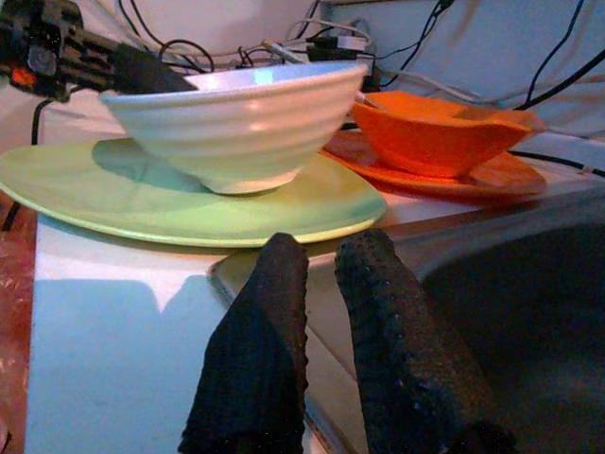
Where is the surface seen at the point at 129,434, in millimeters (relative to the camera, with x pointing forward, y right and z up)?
(99, -46, -56)

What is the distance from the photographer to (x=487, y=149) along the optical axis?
303mm

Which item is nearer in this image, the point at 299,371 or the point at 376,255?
the point at 299,371

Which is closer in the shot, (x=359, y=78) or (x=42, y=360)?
(x=42, y=360)

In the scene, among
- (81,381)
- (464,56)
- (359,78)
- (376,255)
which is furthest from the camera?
(464,56)

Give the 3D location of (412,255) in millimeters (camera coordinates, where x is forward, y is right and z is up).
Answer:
(206, 60, -17)

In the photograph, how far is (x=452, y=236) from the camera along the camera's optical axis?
0.235 meters

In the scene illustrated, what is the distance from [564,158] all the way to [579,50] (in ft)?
0.390

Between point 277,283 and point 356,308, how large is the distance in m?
0.018

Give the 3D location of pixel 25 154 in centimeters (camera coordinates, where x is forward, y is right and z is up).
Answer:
(23.2, -17.2, 4.3)

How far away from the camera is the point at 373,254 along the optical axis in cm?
8.5

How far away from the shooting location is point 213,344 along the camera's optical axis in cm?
6.7

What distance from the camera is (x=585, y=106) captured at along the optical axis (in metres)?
0.433

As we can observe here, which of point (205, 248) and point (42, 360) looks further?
point (205, 248)

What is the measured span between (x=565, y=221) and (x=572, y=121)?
227mm

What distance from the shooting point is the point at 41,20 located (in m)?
0.206

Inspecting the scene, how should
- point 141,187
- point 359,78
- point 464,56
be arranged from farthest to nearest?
point 464,56
point 141,187
point 359,78

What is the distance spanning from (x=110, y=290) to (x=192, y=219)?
0.060 meters

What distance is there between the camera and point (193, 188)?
0.798 feet

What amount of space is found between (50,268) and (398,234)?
178 mm

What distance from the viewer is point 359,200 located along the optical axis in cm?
23.7

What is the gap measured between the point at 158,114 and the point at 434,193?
21.5cm

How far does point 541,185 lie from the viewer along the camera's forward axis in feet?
1.040
